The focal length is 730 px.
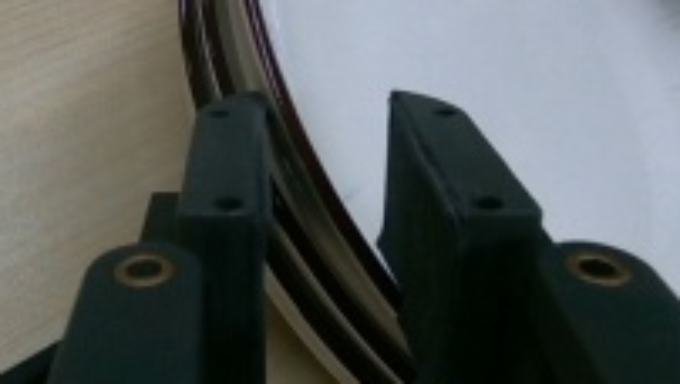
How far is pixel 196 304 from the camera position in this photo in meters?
0.06

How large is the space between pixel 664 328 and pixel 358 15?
127 millimetres

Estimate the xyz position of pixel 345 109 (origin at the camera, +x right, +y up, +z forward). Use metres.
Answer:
(0.001, 0.019, 0.165)

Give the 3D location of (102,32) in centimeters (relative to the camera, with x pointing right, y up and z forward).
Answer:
(-5.3, 3.5, 15.5)

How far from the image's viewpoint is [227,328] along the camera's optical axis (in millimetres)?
74

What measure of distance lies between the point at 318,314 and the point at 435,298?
0.03 metres

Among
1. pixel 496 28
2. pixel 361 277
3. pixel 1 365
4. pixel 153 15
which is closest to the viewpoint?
pixel 361 277

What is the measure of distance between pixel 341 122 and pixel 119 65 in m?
0.05

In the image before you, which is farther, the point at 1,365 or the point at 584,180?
the point at 584,180

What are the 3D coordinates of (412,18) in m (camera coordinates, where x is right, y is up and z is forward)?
(0.018, 0.045, 0.188)

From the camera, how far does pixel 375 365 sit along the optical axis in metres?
0.10

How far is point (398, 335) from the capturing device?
98 mm

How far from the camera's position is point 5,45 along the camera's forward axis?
0.14m

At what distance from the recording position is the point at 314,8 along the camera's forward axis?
16.5 cm

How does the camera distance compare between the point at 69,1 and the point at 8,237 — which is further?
the point at 69,1

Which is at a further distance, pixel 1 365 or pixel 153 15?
pixel 153 15

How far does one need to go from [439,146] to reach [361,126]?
82 millimetres

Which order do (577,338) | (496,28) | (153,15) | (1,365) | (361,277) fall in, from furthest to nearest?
(496,28) → (153,15) → (1,365) → (361,277) → (577,338)

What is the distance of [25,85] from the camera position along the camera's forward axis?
0.459ft

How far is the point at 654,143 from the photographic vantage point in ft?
0.73

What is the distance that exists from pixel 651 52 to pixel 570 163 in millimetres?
51

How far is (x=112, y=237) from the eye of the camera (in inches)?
5.41
